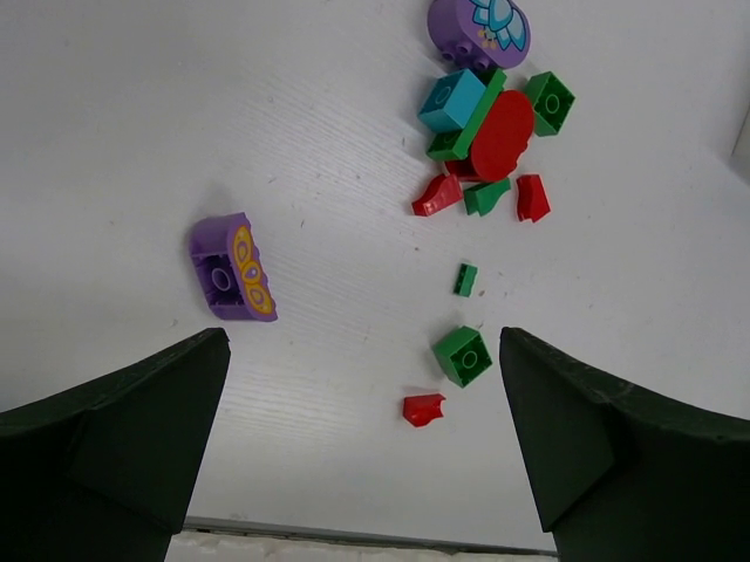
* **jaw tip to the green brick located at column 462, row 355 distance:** 0.202 m
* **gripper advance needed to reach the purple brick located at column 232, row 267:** 0.076 m
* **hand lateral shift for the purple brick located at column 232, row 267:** left: 0.069 m
